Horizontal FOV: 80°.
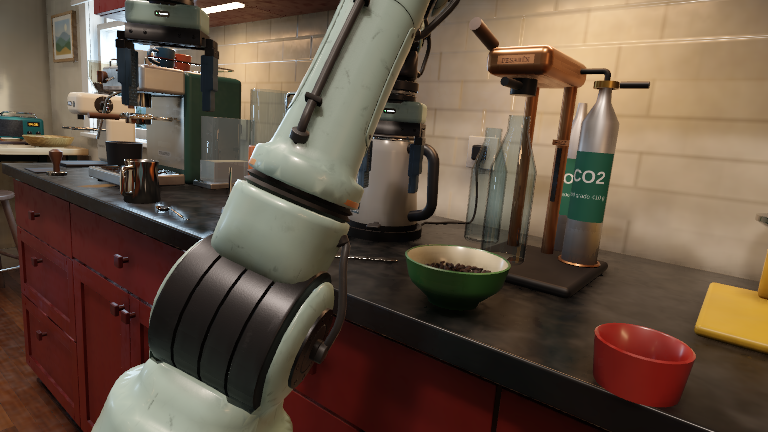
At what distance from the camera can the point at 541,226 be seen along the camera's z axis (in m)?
1.126

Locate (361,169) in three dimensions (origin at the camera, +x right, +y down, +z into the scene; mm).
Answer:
(-35, -72, 705)

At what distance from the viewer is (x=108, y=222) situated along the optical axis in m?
1.212

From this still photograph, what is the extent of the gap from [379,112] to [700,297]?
691mm

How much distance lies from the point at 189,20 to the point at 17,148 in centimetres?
267.0

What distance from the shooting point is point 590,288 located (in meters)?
0.746

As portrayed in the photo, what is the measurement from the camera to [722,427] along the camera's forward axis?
0.390m

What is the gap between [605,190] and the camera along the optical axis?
2.581 ft

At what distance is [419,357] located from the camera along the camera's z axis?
0.605 meters

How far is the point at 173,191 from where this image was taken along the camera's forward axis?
1.380 meters

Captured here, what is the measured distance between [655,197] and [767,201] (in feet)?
0.597

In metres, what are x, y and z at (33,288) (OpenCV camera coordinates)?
(-1.337, 0.277, 1.745)

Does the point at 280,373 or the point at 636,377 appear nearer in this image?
the point at 280,373

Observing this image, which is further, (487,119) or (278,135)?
(487,119)

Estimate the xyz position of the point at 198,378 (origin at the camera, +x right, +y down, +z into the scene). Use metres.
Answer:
(-0.125, 0.110, 0.308)

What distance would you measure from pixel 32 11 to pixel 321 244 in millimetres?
3872

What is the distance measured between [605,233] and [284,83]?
1.193 m

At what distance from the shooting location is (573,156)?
95.0cm

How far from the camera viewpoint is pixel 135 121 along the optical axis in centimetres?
139.0

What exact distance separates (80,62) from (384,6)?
127.81 inches

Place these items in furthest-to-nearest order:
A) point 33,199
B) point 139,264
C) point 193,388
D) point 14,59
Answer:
point 14,59
point 33,199
point 139,264
point 193,388

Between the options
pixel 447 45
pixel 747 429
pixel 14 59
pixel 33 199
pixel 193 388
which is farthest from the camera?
pixel 14 59

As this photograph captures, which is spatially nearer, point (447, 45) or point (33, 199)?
point (447, 45)
